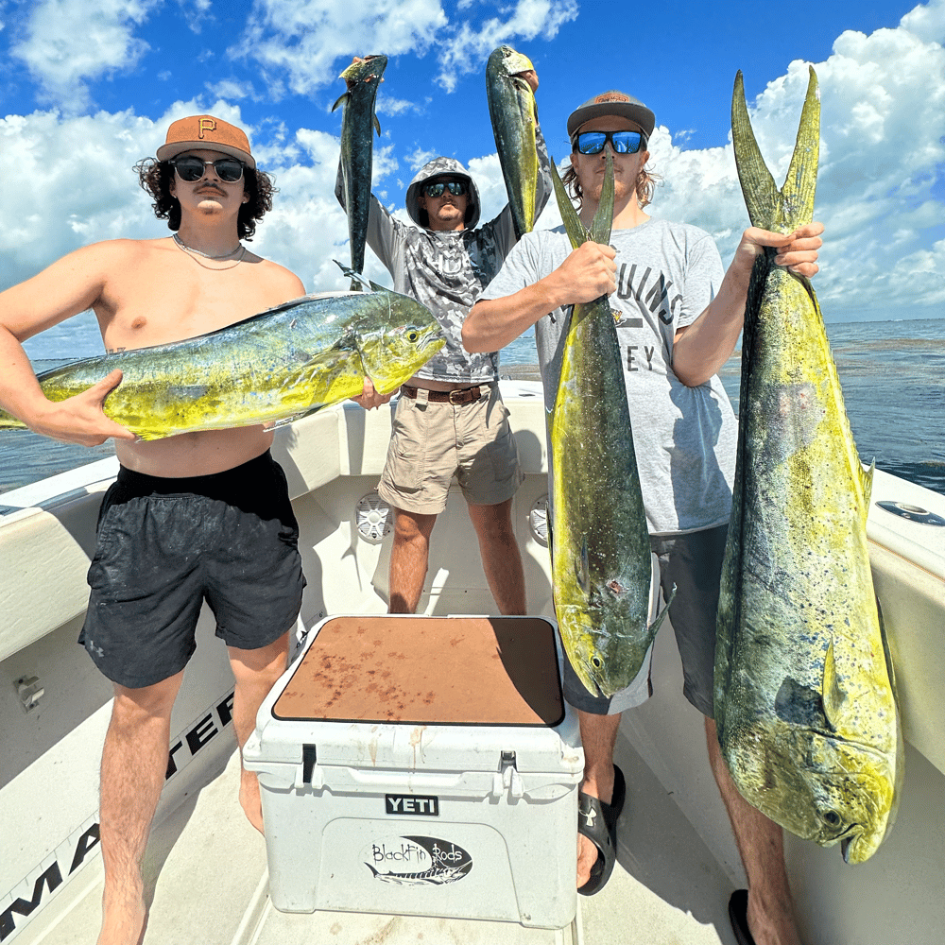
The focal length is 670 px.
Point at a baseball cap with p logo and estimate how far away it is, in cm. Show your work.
Location: (206, 138)
Endpoints: (167, 135), (249, 142)
Apparent size = sqrt((249 - 167)**2 + (142 - 135)**2) = 82 px
Actual size ~ 17.2 cm
Depth = focal length * actual size / apparent size = 670 * 17.2 / 82 = 140.5 cm
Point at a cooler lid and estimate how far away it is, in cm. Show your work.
Location: (428, 672)
Endpoints: (289, 678), (556, 669)
Apparent size = sqrt((556 - 289)**2 + (678 - 669)**2) = 267 px
Actual size ~ 54.0 cm
Depth = focal length * actual size / apparent size = 670 * 54.0 / 267 = 135.5 cm
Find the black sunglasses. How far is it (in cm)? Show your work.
Location: (199, 165)
Endpoints: (171, 165), (242, 170)
Apparent size = sqrt((242 - 171)**2 + (170 - 165)**2) = 71 px
Actual size ~ 15.0 cm
Depth = focal length * actual size / apparent size = 670 * 15.0 / 71 = 141.5 cm
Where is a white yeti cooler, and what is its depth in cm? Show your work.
Location: (422, 771)
Endpoints: (249, 740), (575, 799)
Apparent size = sqrt((575 - 249)**2 + (799 - 740)**2) = 331 px
Actual size ~ 61.9 cm
Depth = focal length * actual size / apparent size = 670 * 61.9 / 331 = 125.3 cm
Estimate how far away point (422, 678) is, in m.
1.334
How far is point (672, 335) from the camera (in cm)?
130.4
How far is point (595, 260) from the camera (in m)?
1.112
